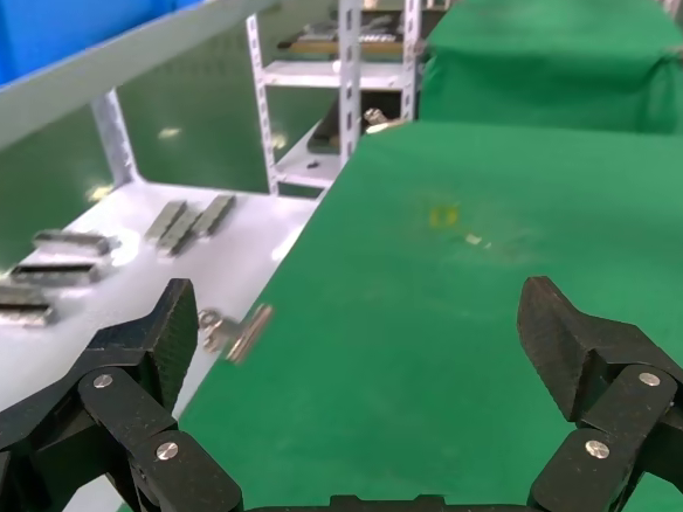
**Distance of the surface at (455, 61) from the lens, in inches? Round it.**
Maybe 50 inches.

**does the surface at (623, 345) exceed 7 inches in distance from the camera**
no

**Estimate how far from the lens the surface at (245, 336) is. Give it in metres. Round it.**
About 0.47 metres.

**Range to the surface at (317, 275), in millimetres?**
That's 545 millimetres.

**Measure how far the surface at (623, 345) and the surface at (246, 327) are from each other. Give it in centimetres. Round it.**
Approximately 40 centimetres.

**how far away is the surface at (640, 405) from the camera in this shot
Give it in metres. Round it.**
Close to 0.10 metres.

